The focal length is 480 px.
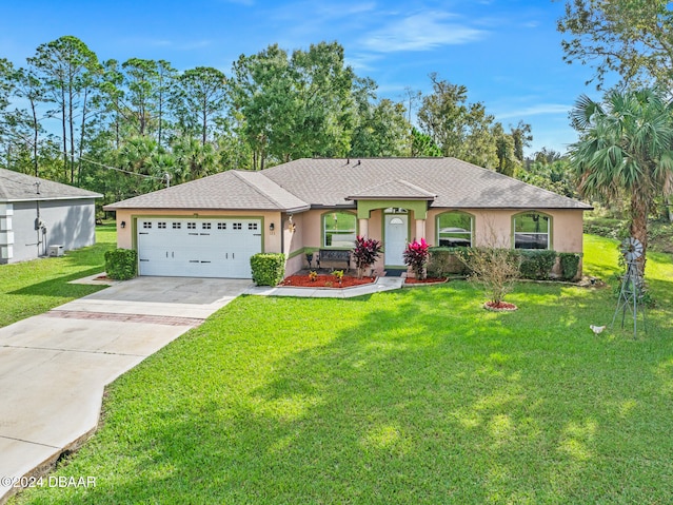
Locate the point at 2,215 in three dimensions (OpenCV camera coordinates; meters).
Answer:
(-13.26, -1.46, 19.06)

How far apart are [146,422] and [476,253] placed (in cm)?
1064

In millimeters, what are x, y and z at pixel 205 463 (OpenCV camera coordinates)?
(-1495, 2413, 5494)

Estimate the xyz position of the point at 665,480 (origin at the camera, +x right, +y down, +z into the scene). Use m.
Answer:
(3.54, 2.45, 5.16)

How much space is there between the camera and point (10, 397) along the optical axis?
23.3ft

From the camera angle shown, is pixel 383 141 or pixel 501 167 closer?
pixel 383 141

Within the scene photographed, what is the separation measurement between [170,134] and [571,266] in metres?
42.9

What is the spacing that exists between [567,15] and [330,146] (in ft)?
54.4

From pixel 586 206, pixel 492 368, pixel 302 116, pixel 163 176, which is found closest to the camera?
pixel 492 368

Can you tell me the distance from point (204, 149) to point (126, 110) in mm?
22761

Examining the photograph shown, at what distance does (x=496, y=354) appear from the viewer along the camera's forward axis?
898 cm

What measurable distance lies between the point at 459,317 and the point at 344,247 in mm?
7444

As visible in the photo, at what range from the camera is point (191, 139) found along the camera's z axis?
95.8 ft

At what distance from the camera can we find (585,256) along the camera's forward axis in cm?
2206

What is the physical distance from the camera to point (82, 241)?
81.6 ft

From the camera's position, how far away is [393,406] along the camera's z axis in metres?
6.87

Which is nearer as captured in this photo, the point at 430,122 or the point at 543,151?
the point at 430,122

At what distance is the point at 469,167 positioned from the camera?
67.1 ft

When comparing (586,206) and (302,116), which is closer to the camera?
(586,206)

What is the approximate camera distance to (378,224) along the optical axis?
18.1 m

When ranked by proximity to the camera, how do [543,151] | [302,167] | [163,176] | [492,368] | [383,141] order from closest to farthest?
[492,368] → [302,167] → [163,176] → [383,141] → [543,151]

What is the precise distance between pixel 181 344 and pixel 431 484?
6.21m

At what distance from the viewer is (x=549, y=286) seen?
15.6m
